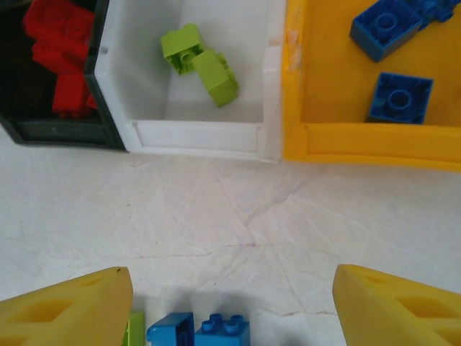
Camera distance of the green lego located at x=213, y=70?
21.1 centimeters or so.

What would the green lego located at x=213, y=70 measure tip to tip?
Estimated 4.3 centimeters.

How much distance lies between the green lego located at x=213, y=70 and the white container located at x=163, y=112, point to point?
Around 6.5 centimeters.

